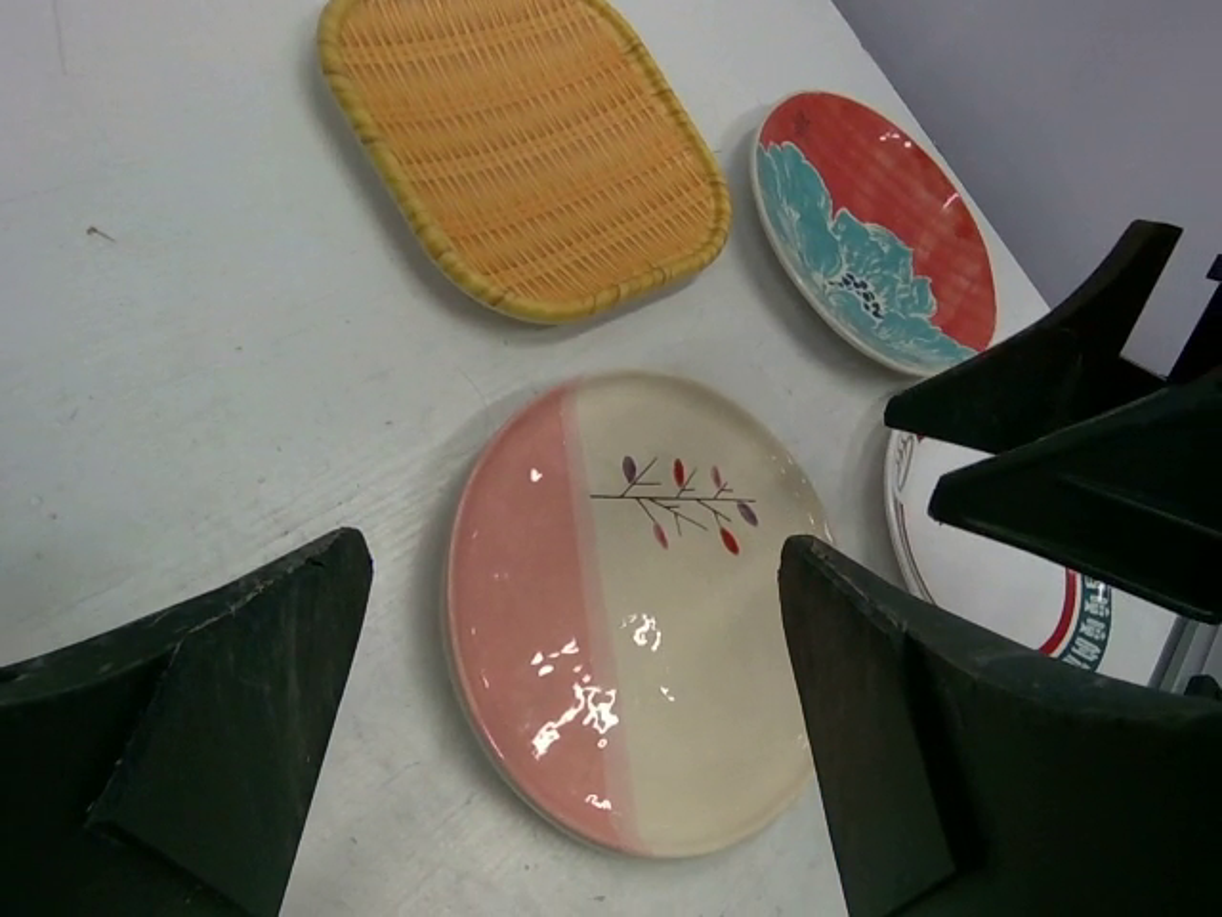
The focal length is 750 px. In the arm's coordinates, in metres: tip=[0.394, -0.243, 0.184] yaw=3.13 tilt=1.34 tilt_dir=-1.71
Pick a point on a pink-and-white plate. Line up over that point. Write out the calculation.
Pink-and-white plate: pixel (631, 511)
Where the gripper would land: (377, 667)
Gap right in the picture ≈ 0.099 m
Gap up in the picture ≈ 0.074 m
Picture right, in the arm's axes = (cos(yaw), sin(yaw)) = (cos(3.13), sin(3.13)) = (-1.000, 0.012)
Picture up, in the arm's axes = (-sin(yaw), cos(yaw)) = (-0.012, -1.000)
Move = gap right · picture right + gap up · picture up = 0.099 · (-1.000, 0.012) + 0.074 · (-0.012, -1.000) = (-0.100, -0.073) m
New position = tip + move = (0.394, -0.243) + (-0.100, -0.073) = (0.294, -0.316) m
Length of the move = √((-0.100)² + (-0.073)²) = 0.124 m
Lined up to begin with (within 0.02 m)? 0.124 ≥ 0.02, so no
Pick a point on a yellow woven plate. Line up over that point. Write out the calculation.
Yellow woven plate: pixel (545, 163)
Where the gripper would land: (377, 667)
Gap right in the picture ≈ 0.052 m
Gap up in the picture ≈ 0.263 m
Picture right, in the arm's axes = (cos(yaw), sin(yaw)) = (cos(3.13), sin(3.13)) = (-1.000, 0.012)
Picture up, in the arm's axes = (-sin(yaw), cos(yaw)) = (-0.012, -1.000)
Move = gap right · picture right + gap up · picture up = 0.052 · (-1.000, 0.012) + 0.263 · (-0.012, -1.000) = (-0.055, -0.262) m
New position = tip + move = (0.394, -0.243) + (-0.055, -0.262) = (0.339, -0.505) m
Length of the move = √((-0.055)² + (-0.262)²) = 0.268 m
Lined up to begin with (within 0.02 m)? 0.268 ≥ 0.02, so no
